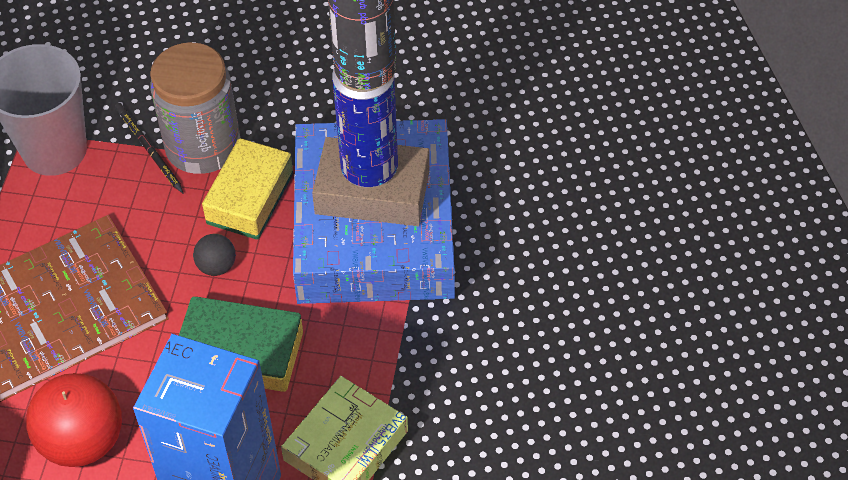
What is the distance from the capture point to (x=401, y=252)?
1466 mm

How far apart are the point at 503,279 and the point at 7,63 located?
1.707ft

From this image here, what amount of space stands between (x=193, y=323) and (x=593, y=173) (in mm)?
423

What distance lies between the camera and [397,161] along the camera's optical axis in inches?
57.69

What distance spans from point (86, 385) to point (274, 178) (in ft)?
0.948

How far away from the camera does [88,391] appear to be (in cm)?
136.6

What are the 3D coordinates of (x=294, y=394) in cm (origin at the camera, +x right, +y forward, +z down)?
(-11.7, 144.3, 13.9)

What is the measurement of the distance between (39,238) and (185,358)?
1.226 feet

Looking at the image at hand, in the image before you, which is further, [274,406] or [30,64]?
[30,64]

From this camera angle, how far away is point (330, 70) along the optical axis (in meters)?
1.662

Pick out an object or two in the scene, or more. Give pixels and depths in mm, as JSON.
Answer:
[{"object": "sponge", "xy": [248, 334], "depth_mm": 1443}]

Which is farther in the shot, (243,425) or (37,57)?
(37,57)

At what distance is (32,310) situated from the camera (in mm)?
1483

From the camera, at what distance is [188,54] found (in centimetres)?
151.8

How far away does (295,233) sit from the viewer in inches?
58.27

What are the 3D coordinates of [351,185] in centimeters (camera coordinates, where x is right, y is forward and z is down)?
(-6.6, 146.7, -5.0)

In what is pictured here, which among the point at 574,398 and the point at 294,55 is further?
the point at 294,55

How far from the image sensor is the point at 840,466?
54.92 inches
